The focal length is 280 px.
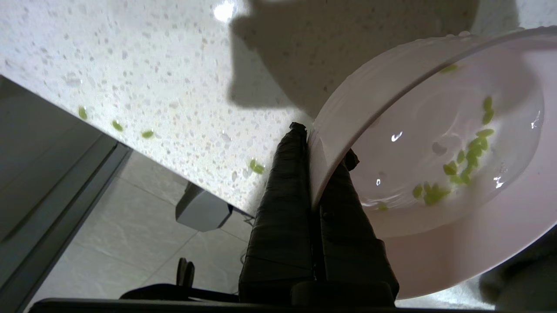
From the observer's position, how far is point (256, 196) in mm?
244

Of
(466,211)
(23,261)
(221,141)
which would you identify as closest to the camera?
(466,211)

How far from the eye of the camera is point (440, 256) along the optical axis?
158 mm

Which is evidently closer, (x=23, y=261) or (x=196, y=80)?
(x=196, y=80)

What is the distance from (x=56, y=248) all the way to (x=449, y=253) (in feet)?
2.77

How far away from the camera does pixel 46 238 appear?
0.66 m

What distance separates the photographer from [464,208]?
0.16 meters

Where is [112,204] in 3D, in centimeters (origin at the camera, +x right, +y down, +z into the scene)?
(-69.2, 19.8, 118.7)

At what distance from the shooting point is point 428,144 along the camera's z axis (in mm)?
148

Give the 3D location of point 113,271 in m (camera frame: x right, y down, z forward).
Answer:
(-0.861, 0.597, 1.485)

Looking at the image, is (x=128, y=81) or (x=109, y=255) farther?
(x=109, y=255)

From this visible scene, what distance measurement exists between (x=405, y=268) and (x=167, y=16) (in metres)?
0.19

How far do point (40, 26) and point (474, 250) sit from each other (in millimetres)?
257

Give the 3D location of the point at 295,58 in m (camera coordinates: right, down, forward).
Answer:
(0.011, -0.060, 0.175)

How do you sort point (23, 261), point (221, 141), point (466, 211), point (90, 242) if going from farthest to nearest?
point (90, 242) → point (23, 261) → point (221, 141) → point (466, 211)

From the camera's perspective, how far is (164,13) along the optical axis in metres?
0.15

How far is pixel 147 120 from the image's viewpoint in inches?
7.45

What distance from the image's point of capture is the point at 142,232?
51.57 inches

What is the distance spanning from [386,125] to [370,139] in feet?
0.04

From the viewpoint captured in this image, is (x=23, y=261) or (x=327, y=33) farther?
(x=23, y=261)

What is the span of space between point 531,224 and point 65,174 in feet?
2.87

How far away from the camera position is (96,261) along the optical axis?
4.686 ft

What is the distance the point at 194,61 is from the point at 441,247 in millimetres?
177
